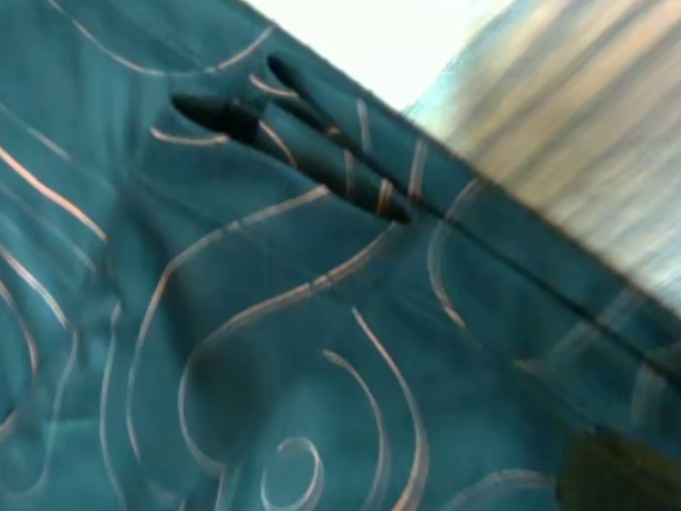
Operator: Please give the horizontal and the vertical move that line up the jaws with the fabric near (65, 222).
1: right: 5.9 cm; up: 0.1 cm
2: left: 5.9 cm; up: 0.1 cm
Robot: 2
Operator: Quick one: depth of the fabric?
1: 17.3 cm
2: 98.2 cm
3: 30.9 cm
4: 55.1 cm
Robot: 1
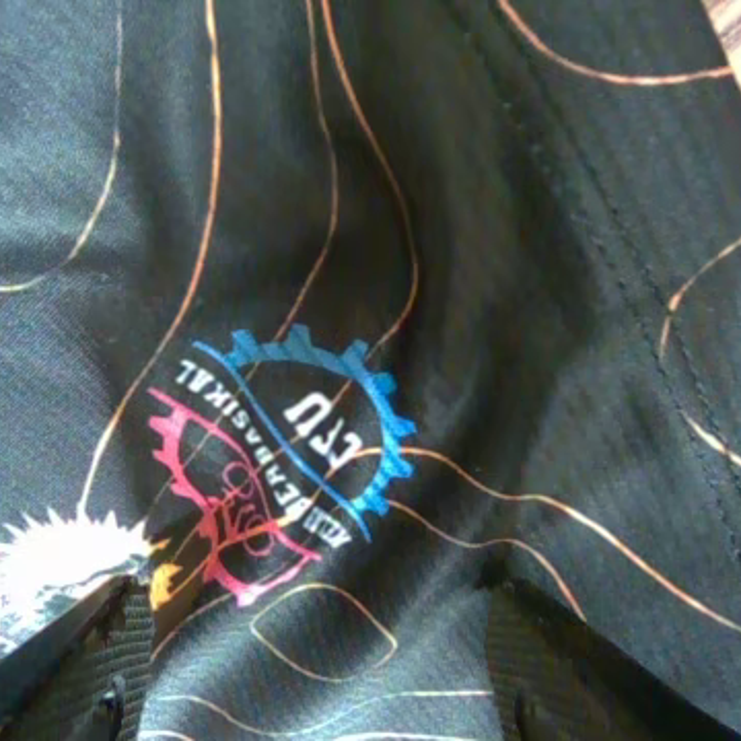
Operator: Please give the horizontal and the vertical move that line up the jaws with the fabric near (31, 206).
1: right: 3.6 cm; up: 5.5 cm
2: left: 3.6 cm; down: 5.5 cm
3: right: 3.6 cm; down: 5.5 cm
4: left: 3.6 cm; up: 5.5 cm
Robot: 4
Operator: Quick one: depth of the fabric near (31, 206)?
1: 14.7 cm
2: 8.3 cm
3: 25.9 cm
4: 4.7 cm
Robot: 2
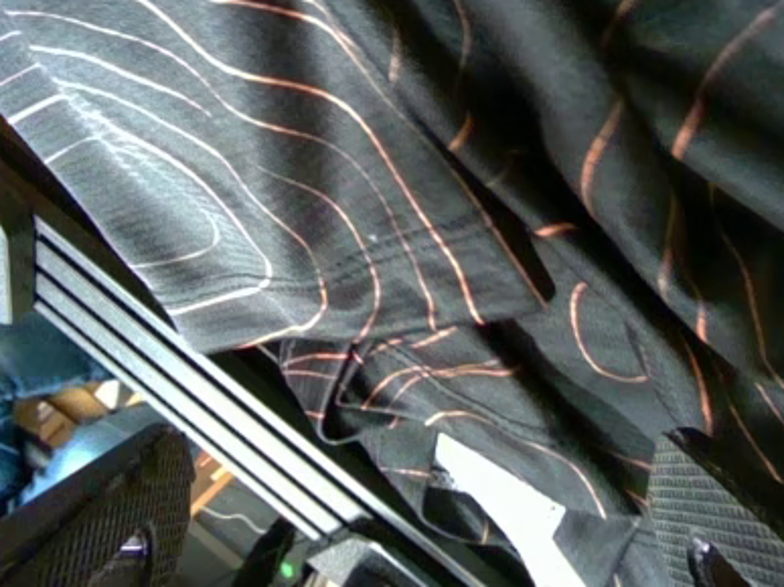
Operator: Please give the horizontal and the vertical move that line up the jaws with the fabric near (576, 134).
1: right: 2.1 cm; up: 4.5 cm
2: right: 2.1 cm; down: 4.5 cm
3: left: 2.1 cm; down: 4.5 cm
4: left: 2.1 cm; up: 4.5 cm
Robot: 1
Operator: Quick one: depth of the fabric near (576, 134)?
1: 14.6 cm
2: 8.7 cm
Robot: 2
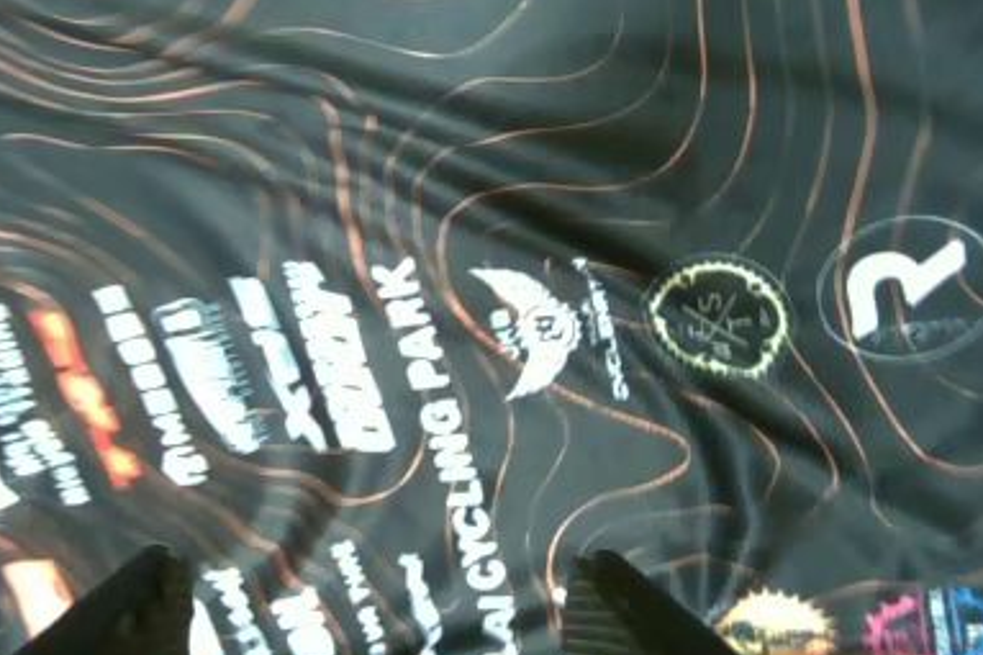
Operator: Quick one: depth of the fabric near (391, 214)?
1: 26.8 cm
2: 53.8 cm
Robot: 1
